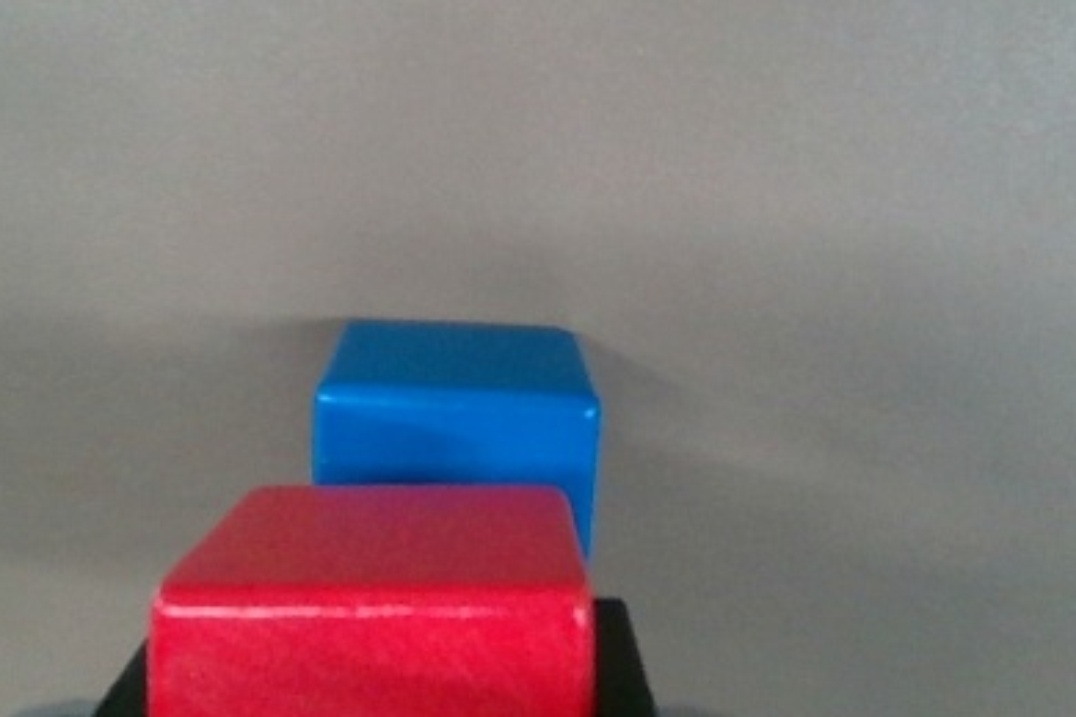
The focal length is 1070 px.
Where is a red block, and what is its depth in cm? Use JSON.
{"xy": [373, 652], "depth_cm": 12.0}
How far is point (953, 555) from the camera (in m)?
0.241
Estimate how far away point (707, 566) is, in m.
0.241
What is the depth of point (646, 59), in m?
0.218
